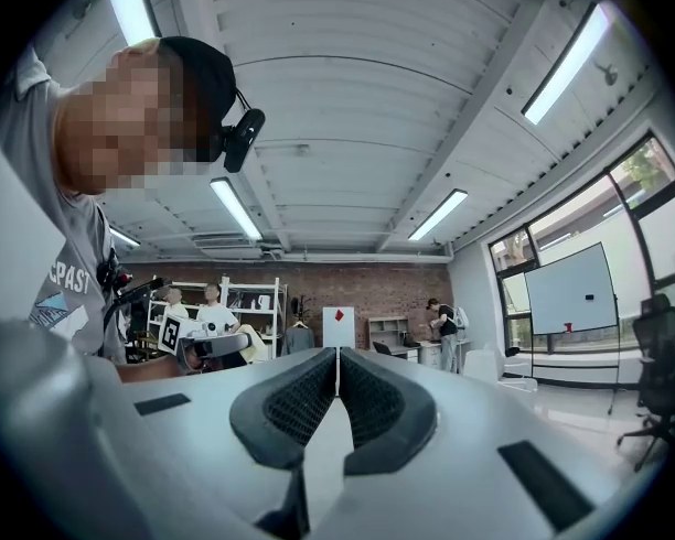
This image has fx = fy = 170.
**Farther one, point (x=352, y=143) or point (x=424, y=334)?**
Point (x=424, y=334).

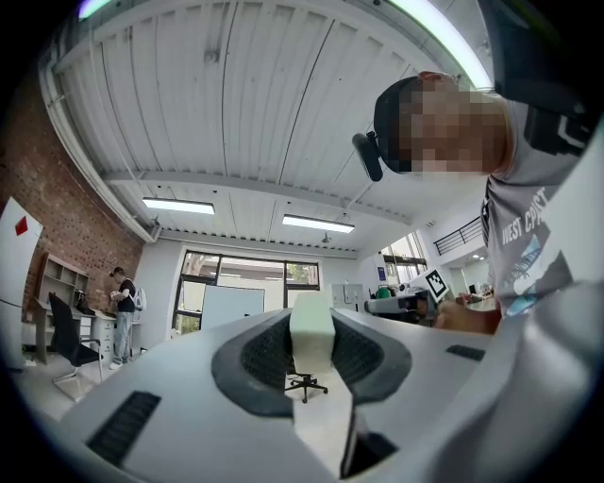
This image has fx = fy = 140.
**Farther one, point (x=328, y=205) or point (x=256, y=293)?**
Point (x=256, y=293).

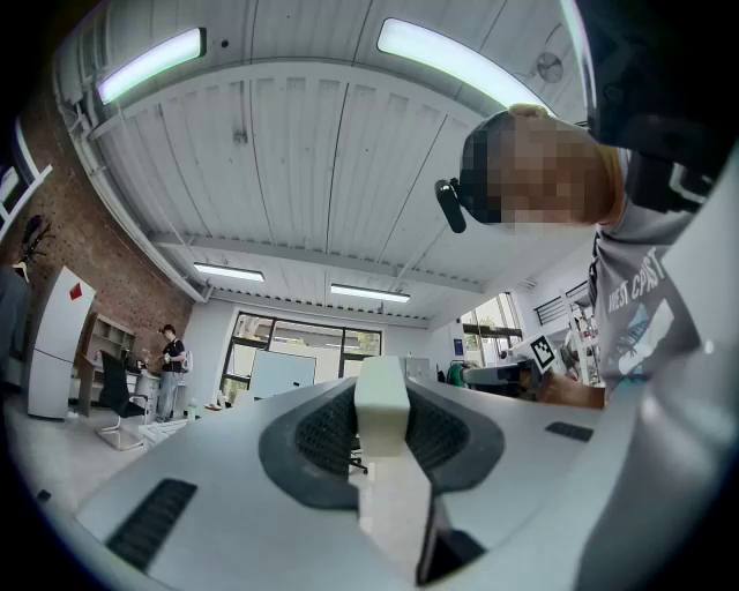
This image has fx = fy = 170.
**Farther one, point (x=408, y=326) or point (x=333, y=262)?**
Point (x=408, y=326).

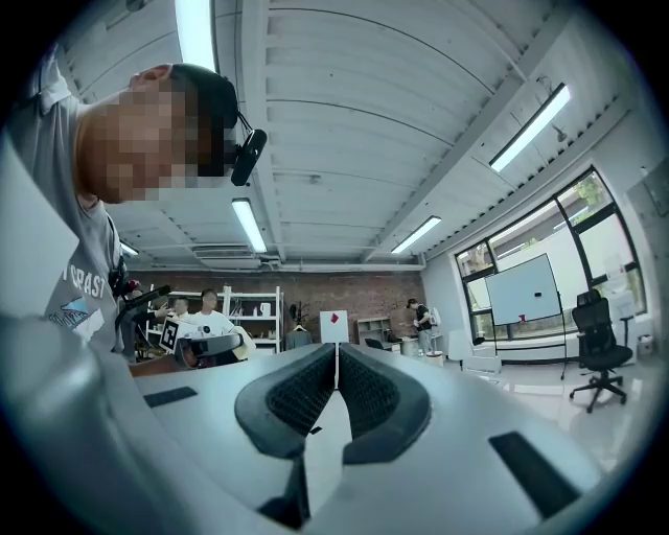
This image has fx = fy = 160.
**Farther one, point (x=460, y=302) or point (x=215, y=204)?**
Point (x=460, y=302).

